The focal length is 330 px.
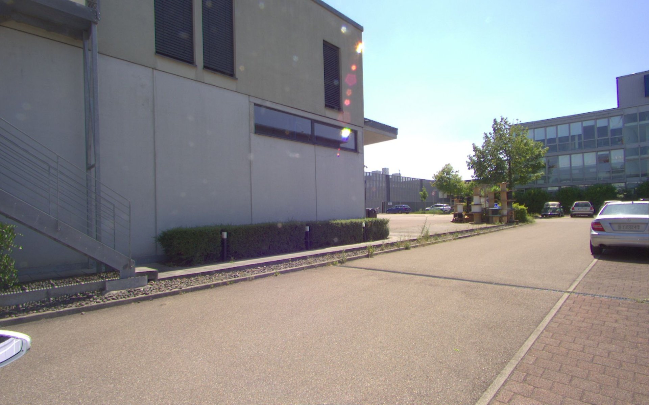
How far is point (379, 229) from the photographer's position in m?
13.4

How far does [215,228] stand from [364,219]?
6.75 metres

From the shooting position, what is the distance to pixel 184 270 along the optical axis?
24.1 feet

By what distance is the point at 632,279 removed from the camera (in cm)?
632

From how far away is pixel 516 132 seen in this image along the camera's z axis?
3631 centimetres

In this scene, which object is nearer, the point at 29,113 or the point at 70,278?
the point at 70,278

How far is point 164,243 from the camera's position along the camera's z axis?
8128 millimetres

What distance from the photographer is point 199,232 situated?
801cm

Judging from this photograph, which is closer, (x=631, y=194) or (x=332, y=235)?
(x=332, y=235)

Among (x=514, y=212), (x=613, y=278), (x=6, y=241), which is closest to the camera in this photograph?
(x=6, y=241)

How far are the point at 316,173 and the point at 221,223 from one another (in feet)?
14.4

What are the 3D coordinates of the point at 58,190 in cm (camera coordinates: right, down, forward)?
(-516, -34, 644)

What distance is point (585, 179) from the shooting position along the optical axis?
127ft

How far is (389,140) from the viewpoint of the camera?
681 inches

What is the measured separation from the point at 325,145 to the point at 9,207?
32.0ft

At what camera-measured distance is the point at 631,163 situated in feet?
123

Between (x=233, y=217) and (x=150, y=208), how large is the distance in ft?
7.75

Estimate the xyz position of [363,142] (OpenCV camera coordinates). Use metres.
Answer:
(1.71, -2.83, 14.84)

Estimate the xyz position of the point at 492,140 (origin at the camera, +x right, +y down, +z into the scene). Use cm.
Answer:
(1822, -715, 3603)

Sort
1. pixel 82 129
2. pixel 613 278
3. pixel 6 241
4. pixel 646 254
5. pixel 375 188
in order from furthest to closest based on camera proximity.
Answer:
pixel 375 188 > pixel 646 254 > pixel 82 129 > pixel 613 278 > pixel 6 241

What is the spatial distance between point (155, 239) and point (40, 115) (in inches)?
135

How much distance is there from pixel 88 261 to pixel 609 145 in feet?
159
